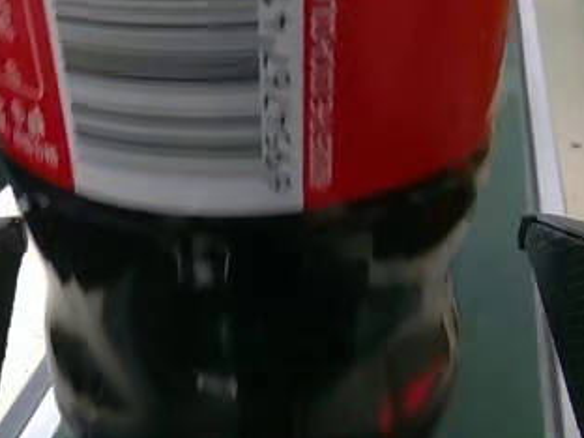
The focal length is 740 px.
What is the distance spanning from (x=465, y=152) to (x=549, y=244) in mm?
21

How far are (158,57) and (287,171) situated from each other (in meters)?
0.016

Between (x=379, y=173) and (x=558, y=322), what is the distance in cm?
3.8

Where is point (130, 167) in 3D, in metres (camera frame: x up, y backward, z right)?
(0.005, -0.071, -0.016)

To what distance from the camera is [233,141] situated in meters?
0.068

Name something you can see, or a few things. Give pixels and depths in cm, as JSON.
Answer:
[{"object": "bottle", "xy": [227, 182], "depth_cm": 7.0}]

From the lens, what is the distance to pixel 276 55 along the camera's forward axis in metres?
0.064

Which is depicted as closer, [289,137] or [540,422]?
[289,137]

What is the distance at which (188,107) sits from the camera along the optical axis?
0.217 ft

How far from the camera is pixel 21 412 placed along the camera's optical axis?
5.30 inches

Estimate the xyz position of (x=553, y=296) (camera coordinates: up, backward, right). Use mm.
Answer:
(-10, -99, 33)

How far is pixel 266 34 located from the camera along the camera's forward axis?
0.205 feet

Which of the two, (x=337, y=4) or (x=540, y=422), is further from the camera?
(x=540, y=422)

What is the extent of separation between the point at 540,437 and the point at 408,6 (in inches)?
3.52

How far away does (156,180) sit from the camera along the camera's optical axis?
71 mm

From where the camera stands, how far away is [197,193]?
7.1 centimetres

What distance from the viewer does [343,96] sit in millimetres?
68
